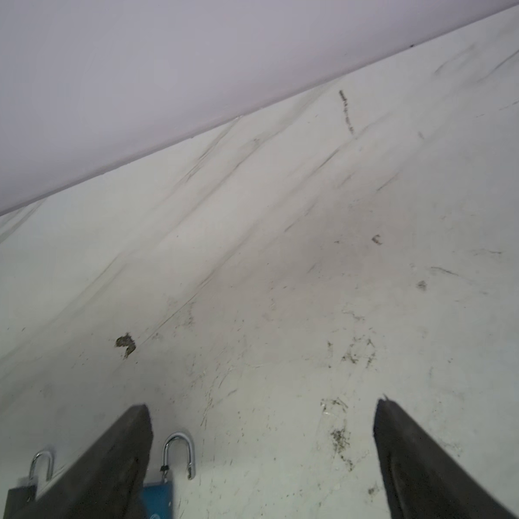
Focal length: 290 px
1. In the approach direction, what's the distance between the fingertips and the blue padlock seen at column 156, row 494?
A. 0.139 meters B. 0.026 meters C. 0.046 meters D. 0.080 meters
D
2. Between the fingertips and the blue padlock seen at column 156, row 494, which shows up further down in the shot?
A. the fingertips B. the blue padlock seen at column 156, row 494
B
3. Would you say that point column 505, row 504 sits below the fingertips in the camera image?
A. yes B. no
A
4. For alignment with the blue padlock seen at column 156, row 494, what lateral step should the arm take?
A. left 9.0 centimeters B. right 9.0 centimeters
A
